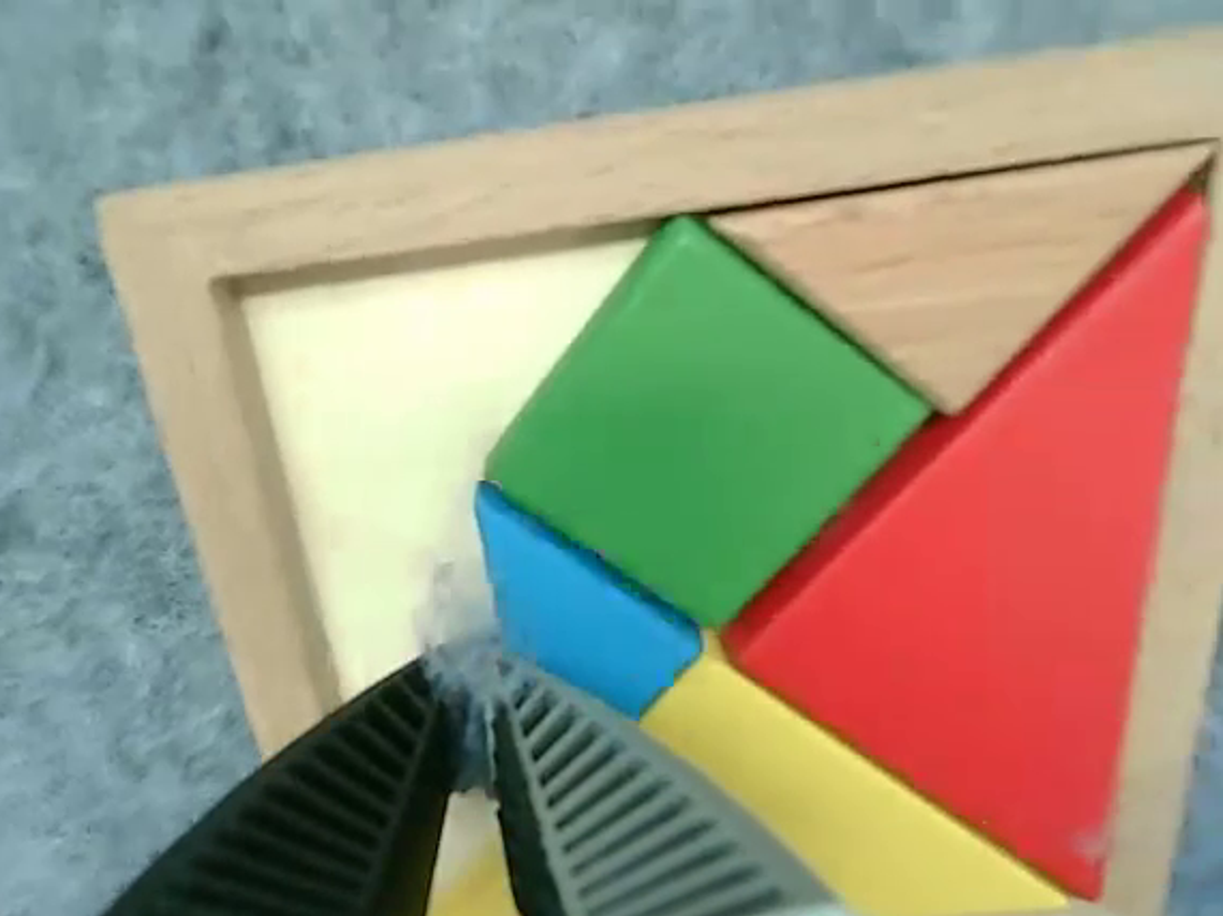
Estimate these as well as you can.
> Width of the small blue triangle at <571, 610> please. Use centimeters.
1.5 centimeters
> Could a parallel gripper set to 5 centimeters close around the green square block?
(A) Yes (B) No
(A)
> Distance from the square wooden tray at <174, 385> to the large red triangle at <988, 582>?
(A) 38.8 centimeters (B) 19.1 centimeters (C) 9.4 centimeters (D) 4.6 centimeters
(C)
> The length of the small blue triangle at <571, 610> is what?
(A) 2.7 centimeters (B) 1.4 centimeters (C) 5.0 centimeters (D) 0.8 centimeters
(A)
